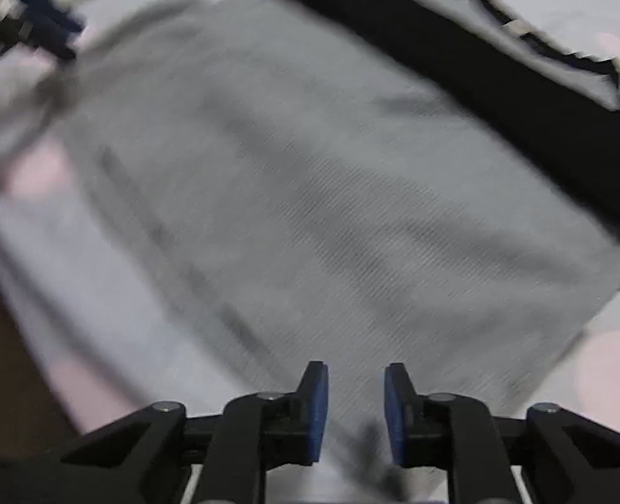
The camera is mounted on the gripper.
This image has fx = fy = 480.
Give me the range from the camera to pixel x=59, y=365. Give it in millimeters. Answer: 220 millimeters
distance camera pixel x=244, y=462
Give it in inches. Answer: 2.8 inches
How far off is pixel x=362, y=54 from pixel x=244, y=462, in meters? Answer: 0.314 meters
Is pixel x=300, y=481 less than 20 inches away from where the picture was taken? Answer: yes
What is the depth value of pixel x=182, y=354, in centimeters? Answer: 21.1 centimeters
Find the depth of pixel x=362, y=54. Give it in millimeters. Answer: 326 millimeters
